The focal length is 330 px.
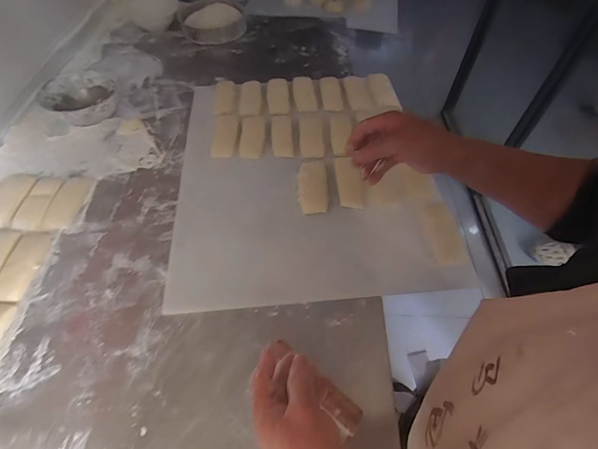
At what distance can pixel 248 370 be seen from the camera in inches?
18.24

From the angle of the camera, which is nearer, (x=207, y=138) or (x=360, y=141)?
(x=360, y=141)

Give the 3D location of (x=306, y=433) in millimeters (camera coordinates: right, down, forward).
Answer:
(6, 169, 270)

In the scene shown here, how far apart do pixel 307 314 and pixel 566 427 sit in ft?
1.130

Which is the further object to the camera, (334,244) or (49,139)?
(49,139)

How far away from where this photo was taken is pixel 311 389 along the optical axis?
0.307 meters

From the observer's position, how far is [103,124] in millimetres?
748

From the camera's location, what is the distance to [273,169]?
0.676 meters

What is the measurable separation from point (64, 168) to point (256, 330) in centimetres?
53.6

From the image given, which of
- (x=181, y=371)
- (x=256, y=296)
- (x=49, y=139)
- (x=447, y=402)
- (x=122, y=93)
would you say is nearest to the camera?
(x=447, y=402)

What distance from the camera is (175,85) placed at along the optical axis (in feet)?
2.816

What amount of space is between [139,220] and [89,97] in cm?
40.6

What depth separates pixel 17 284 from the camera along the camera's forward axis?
0.530 meters

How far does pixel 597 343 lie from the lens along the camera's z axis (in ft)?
0.709

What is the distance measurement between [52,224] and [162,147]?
0.254 meters

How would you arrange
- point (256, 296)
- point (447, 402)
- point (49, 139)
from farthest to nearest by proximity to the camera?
1. point (49, 139)
2. point (256, 296)
3. point (447, 402)

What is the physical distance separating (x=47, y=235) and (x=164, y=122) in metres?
0.340

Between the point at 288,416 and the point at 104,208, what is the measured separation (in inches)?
20.79

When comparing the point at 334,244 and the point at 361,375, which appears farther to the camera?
the point at 334,244

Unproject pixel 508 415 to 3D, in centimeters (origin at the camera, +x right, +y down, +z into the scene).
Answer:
(15.1, 13.8, 24.1)

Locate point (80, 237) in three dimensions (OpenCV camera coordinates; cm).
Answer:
(-38.4, 2.3, 58.6)

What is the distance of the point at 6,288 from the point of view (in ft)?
1.727

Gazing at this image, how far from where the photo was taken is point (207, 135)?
28.22 inches
